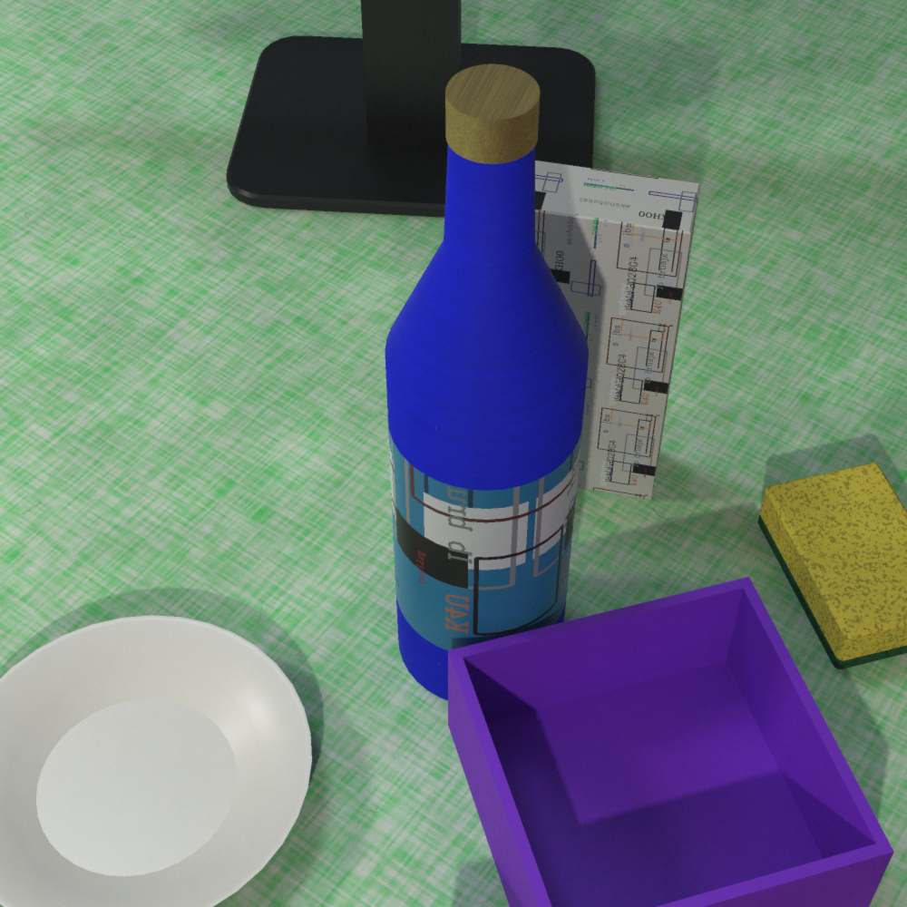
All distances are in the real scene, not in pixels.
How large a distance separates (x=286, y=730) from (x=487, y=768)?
0.101 metres

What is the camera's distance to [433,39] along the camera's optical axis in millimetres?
882

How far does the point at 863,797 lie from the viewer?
23.33 inches

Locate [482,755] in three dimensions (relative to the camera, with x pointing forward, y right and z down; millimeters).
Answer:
(609, 12, 120)

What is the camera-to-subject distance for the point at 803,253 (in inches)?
35.07

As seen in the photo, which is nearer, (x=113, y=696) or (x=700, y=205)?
(x=113, y=696)

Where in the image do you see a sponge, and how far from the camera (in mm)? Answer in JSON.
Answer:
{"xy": [843, 559], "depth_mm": 708}

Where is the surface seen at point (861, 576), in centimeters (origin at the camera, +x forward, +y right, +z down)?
(70.2, 18.6, 5.6)

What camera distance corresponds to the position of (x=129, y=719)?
67.9 centimetres

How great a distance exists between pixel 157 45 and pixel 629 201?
495 mm

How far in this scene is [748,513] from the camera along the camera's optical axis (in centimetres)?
76.2

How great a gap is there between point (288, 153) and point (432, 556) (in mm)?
401

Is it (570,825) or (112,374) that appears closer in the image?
(570,825)

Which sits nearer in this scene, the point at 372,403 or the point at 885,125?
the point at 372,403

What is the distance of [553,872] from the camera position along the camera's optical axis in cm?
63.2

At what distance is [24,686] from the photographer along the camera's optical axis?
674 mm

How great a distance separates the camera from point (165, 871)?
0.630 m

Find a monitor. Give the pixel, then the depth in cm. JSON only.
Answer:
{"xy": [401, 128], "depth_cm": 93.0}

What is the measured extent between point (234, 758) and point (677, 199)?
0.306 m
